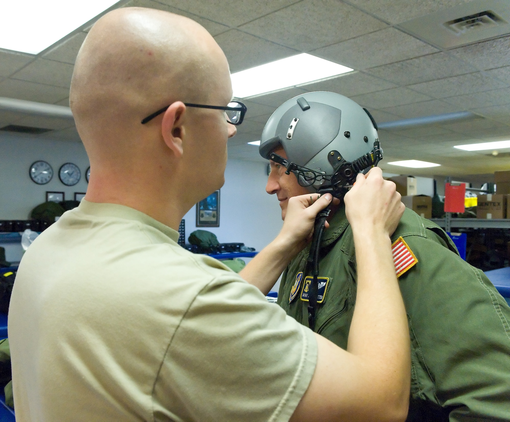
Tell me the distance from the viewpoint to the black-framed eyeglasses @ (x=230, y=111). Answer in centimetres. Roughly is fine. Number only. 86
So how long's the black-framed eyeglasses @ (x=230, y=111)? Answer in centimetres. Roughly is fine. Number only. 14
